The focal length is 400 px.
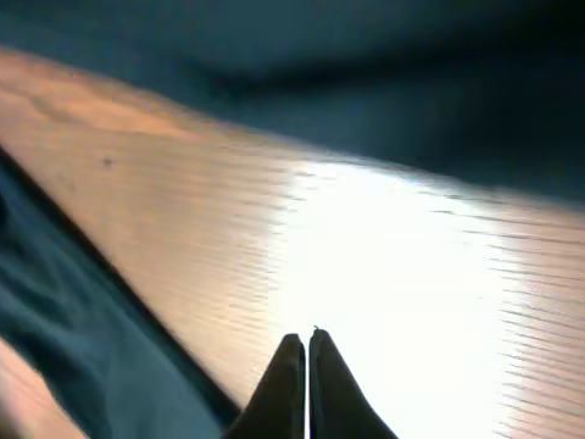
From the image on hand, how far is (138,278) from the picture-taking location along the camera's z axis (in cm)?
22.6

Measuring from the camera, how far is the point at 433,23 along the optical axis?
11.4cm

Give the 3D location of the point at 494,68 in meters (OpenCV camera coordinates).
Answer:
(0.059, -0.044, 0.112)

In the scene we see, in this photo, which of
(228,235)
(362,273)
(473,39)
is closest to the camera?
(473,39)

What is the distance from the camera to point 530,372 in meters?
0.14

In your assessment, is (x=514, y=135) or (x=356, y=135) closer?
(x=514, y=135)

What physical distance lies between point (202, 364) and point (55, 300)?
119mm

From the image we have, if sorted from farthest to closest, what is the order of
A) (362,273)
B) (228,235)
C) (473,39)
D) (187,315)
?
(187,315) → (228,235) → (362,273) → (473,39)

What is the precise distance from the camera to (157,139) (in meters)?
0.18

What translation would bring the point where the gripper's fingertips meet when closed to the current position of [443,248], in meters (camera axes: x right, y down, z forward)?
(0.052, -0.024, 0.046)

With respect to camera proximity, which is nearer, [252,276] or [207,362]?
[252,276]

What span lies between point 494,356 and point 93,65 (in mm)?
209

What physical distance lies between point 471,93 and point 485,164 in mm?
23

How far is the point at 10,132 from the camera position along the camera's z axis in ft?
0.74

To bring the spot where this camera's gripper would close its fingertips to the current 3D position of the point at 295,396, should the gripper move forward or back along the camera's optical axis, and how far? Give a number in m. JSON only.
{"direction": "back", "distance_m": 0.030}

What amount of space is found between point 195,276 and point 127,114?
0.08 metres

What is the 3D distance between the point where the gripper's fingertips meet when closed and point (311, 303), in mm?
83

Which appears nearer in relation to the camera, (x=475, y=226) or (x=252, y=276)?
(x=475, y=226)

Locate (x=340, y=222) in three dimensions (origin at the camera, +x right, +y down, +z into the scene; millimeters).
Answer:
(19, 1, 155)

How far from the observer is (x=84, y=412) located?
1.038ft

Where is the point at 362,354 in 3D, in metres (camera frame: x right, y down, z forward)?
(0.031, 0.060, 0.176)

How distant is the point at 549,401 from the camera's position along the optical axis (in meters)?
0.14

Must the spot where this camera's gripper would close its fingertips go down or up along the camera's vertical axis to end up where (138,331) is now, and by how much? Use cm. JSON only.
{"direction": "down", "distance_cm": 3.3}

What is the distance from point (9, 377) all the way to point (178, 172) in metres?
0.33

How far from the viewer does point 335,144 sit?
14.3 cm

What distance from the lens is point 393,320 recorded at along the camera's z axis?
0.531 feet
